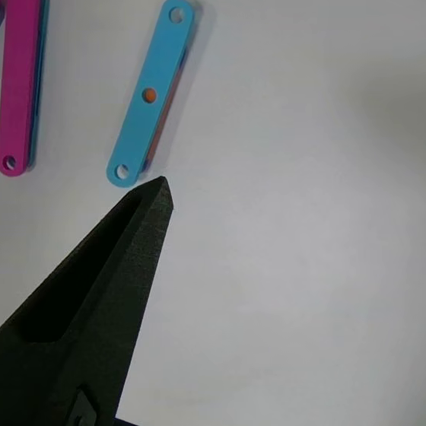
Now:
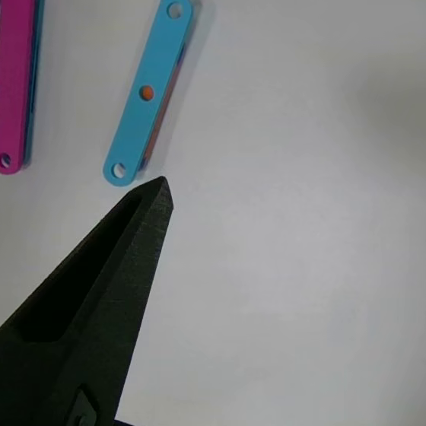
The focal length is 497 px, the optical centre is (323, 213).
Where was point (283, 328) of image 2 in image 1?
[284, 327]
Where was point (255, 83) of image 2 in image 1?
[256, 85]
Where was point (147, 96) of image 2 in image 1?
[150, 98]
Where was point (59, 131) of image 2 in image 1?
[63, 133]
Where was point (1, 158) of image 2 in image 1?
[6, 160]
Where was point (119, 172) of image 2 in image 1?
[122, 173]
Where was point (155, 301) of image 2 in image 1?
[157, 301]
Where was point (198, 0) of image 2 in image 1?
[199, 5]
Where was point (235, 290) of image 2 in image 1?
[236, 289]
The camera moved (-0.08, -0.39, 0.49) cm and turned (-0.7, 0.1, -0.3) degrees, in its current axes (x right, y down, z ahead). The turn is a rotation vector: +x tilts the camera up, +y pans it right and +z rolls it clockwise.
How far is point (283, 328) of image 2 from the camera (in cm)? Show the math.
In image 1: (284, 327)
Lens distortion: small
With the camera's turn undone = (284, 327) rotated by (0.7, -0.1, 0.3) degrees = (283, 320)
Parallax in y = 320 - 328 = -8 px, too small to triangulate
Depth by eye ≈ 31.7 cm
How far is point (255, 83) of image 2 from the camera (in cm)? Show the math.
In image 1: (256, 85)
Lens distortion: small
With the camera's turn undone = (256, 85) rotated by (0.7, -0.1, 0.3) degrees = (256, 78)
Parallax in y = 78 - 83 = -5 px, too small to triangulate
Depth by eye ≈ 29.6 cm
